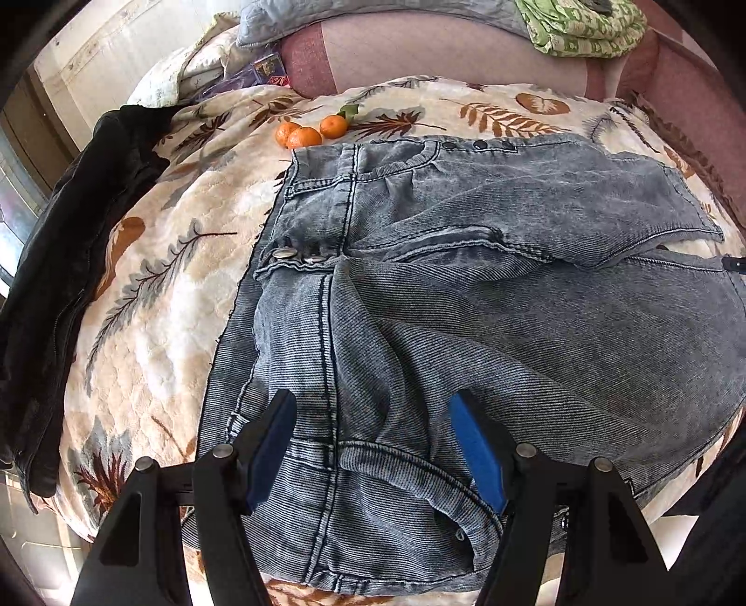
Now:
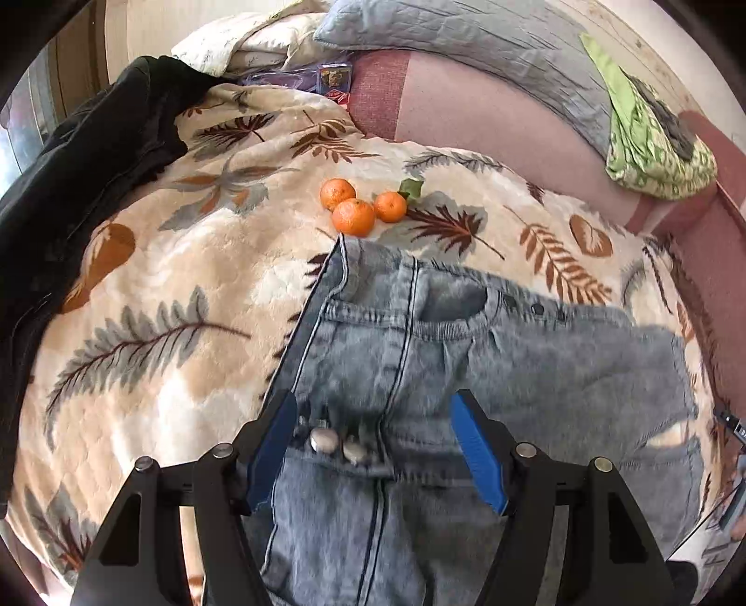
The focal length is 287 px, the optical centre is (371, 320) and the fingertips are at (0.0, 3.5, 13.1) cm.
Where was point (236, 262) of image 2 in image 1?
[220, 196]
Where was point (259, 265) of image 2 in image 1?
[238, 193]
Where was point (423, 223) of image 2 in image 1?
[365, 129]
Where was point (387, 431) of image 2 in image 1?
[349, 249]
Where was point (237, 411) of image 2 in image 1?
[228, 280]
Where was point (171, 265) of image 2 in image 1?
[173, 219]
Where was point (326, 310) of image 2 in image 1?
[288, 193]
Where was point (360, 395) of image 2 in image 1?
[317, 226]
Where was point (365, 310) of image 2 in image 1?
[316, 180]
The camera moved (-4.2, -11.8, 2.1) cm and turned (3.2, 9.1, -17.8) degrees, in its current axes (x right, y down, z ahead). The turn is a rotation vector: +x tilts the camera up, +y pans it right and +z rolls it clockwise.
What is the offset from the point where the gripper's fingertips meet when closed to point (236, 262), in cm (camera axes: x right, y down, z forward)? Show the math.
Same point in image 1: (220, 196)
Lens distortion: too large to triangulate
Depth ≈ 21.1 cm
Right of the camera ≈ -11.0 cm
Down from the camera ≈ -4.7 cm
From the fingertips = (right, down, depth) - fingertips = (-11.0, -4.7, 21.1) - (0.0, 3.5, 13.1) = (-11.0, -8.2, 8.0) cm
Would the fingertips close on that exact spot? no
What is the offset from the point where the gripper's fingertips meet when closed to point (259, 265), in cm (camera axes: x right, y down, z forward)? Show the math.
Same point in image 1: (238, 193)
Lens distortion: too large to triangulate
Depth ≈ 22.3 cm
Right of the camera ≈ -9.4 cm
Down from the camera ≈ -4.6 cm
From the fingertips = (right, down, depth) - fingertips = (-9.4, -4.6, 22.3) - (0.0, 3.5, 13.1) = (-9.4, -8.1, 9.2) cm
Would the fingertips close on that exact spot? no
